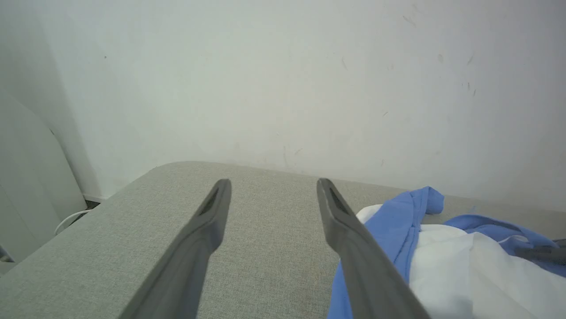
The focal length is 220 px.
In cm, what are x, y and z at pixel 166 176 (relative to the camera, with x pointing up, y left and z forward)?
(-4.5, 23.5, 44.9)

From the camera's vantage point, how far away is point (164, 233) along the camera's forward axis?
0.291m

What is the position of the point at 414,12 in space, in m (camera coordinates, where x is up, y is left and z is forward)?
(0.288, -0.272, 0.431)

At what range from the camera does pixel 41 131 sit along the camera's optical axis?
0.668 metres

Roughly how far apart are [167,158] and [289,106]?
439mm

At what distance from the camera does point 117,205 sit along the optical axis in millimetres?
357

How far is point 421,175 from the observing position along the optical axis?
578mm

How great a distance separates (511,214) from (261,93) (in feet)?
1.885

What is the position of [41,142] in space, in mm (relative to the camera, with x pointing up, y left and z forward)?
(39, 766, 666)

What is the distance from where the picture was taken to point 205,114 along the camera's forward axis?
62.1 cm

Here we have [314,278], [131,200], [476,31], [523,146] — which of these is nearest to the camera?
[314,278]

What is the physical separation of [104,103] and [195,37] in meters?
0.381

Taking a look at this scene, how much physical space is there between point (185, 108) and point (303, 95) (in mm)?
338

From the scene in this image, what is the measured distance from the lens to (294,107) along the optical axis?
1.852ft

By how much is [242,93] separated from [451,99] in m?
0.499

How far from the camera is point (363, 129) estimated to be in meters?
0.556

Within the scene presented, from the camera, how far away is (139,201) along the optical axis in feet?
1.195

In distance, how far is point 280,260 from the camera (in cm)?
25.4

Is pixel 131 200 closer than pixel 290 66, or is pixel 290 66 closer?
pixel 131 200

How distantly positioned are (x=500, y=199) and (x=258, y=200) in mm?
663

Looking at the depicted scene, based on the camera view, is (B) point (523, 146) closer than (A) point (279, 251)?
No

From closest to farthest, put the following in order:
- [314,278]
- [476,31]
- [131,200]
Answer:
[314,278]
[131,200]
[476,31]

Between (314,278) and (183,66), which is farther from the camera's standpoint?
(183,66)
